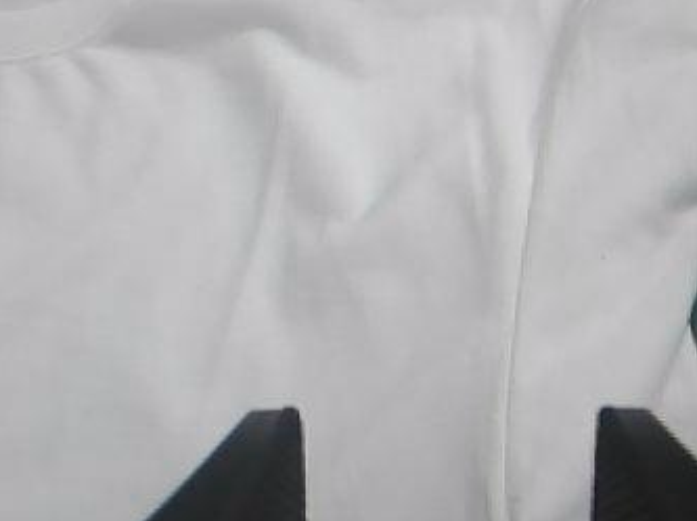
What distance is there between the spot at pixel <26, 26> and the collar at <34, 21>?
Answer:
0.3 centimetres
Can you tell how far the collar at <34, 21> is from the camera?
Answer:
39.7 centimetres
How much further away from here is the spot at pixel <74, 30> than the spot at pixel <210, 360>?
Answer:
6.3 centimetres
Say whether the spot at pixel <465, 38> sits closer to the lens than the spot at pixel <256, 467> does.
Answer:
No
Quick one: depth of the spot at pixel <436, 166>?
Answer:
32.9 centimetres
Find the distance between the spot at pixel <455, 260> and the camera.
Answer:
31.2 centimetres
